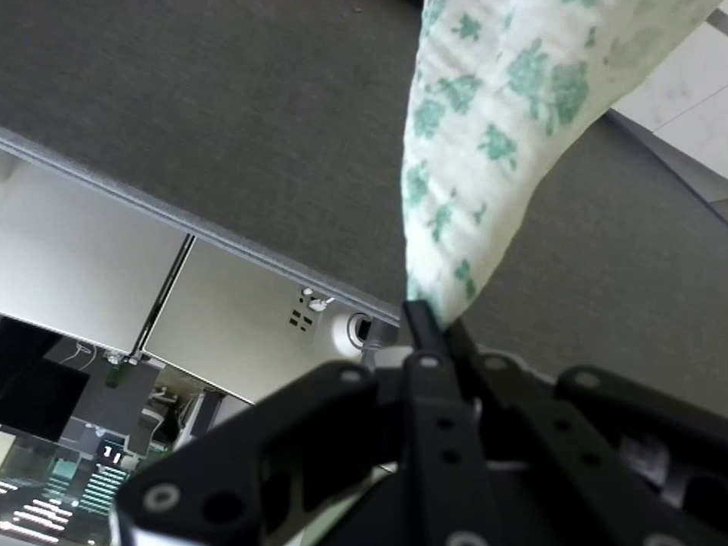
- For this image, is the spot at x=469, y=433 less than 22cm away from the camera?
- yes
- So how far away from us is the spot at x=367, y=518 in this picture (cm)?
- 8.5cm
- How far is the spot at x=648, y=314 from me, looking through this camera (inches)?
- 29.0in
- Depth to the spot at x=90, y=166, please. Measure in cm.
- 51.2cm
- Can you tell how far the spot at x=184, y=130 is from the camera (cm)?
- 56.5cm
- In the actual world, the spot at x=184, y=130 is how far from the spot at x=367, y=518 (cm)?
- 54.6cm
